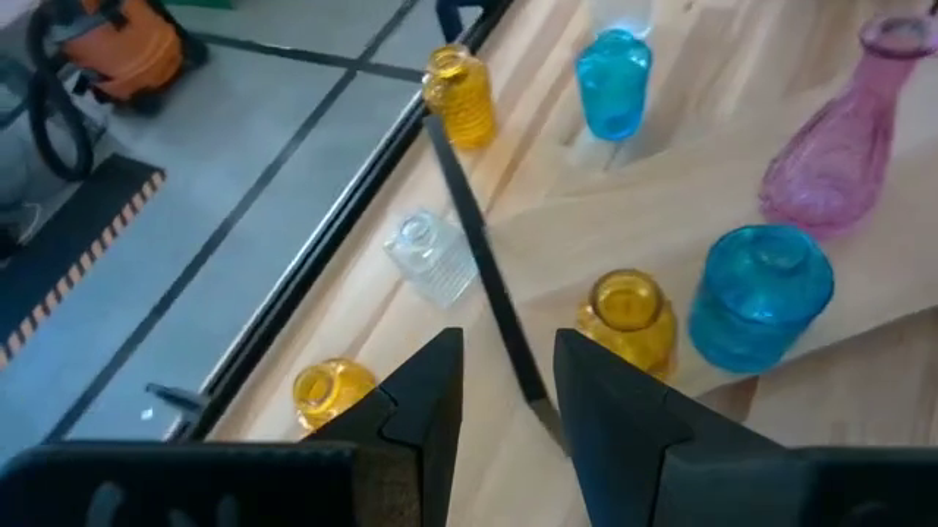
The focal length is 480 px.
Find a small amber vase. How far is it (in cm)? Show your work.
Pixel: (626, 319)
Edges: (592, 289), (674, 341)
Apparent size = √((674 - 592)² + (341 - 289)²) = 97 px
True size ≈ 5.1 cm
Depth = focal length × true size / apparent size = 480 × 5.1 / 97 = 25.2 cm
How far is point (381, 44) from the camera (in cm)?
222.7
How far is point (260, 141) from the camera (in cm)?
209.1
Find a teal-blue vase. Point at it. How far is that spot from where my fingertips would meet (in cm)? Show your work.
Where the fingertips would meet: at (516, 351), depth ≈ 11.0 cm
Teal-blue vase: at (613, 63), depth ≈ 42.5 cm
Forward = object depth - fingertip depth = 42.5 - 11.0 = 31.5 cm
Right of the fingertips ≈ 11.7 cm
Down from the fingertips ≈ -20.3 cm
Straight-line distance = √(forward² + right² + down²) = √(31.5² + 11.7² + (-20.3)²) = 39.3 cm
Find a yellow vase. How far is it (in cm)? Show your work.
Pixel: (333, 382)
Edges: (296, 409), (359, 366)
Apparent size = √((359 - 296)² + (409 - 366)²) = 76 px
True size ≈ 5.2 cm
Depth = focal length × true size / apparent size = 480 × 5.2 / 76 = 32.8 cm
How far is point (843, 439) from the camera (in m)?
0.316
